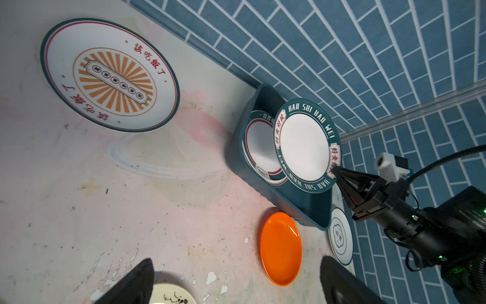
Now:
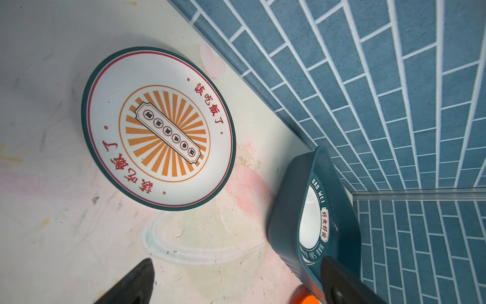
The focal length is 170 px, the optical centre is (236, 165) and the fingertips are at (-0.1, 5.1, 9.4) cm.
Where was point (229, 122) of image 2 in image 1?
[171, 72]
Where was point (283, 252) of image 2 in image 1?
[241, 172]
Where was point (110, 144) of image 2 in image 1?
[68, 87]
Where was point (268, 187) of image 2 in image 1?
[224, 126]
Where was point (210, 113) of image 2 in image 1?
[152, 66]
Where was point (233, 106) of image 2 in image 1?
[176, 62]
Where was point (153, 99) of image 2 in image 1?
[98, 58]
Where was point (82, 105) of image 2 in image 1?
[41, 60]
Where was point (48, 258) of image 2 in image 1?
[39, 159]
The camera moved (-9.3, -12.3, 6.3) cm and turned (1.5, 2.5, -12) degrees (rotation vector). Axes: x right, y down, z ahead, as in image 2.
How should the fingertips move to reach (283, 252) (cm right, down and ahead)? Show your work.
In image 1: (241, 172)
Lens distortion: small
Corrected for the turn = (241, 172) rotated by (-1.5, -2.5, 12) degrees = (232, 177)
Shift in y = 177 - 252 = -75 px
Pixels from centre = 177 - 165 = 12 px
Depth = (focal length · move down - pixels from centre · move ahead) / shift = (170 · (-12.3) - 12 · 6.3) / (-75) = (-2091 - 75.6) / (-75) = -2166.6 / (-75) = 28.9 cm
Right of the camera ≈ 8.1 cm
Down from the camera ≈ 13.6 cm
Offset = (right, down, depth) - fingertips = (8.1, 13.6, 28.9) - (-0.1, 5.1, 9.4) = (8.2, 8.5, 19.5) cm
Would closing now pinch that exact spot? no
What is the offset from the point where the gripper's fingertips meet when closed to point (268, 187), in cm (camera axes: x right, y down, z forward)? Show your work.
In image 1: (224, 126)
Lens distortion: small, but non-square pixels can throw off triangulation
Depth ≈ 34.6 cm
Right of the camera ≈ 6.6 cm
Down from the camera ≈ 4.0 cm
Offset = (right, down, depth) - fingertips = (6.6, 4.0, 34.6) - (-0.1, 5.1, 9.4) = (6.7, -1.1, 25.2) cm
Would closing now pinch that exact spot? no
